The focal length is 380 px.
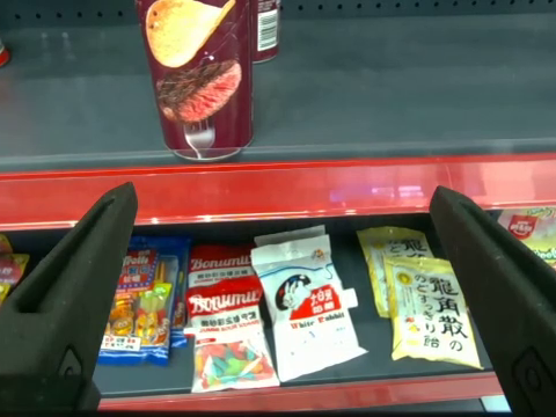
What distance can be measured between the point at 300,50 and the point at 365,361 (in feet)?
1.495

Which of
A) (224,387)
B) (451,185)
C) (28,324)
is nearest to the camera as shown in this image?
(28,324)

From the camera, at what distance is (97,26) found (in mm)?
463

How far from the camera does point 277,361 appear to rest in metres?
0.581

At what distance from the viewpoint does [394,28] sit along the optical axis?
47.5cm

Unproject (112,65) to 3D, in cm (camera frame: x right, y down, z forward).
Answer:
(-16.9, -14.5, 37.8)

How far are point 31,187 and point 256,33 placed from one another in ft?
0.789

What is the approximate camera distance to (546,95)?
1.149 ft

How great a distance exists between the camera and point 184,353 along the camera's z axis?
58.3 cm

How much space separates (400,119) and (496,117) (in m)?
0.079

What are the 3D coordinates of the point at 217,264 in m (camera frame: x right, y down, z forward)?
(-0.115, 0.104, 0.694)

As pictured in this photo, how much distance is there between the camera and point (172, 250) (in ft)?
2.269

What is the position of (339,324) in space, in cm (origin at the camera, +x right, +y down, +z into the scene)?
(9.5, 18.4, 60.5)

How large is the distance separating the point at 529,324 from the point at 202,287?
58.6cm

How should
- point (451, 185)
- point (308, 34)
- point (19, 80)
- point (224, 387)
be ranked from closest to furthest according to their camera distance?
point (451, 185), point (19, 80), point (308, 34), point (224, 387)

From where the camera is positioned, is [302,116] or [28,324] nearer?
[28,324]

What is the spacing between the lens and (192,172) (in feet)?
0.840

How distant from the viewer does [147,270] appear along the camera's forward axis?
0.651 metres

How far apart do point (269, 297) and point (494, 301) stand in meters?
0.536

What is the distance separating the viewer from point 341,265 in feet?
2.362

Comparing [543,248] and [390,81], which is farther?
[543,248]

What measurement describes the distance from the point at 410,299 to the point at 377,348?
101mm

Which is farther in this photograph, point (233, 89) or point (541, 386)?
point (233, 89)
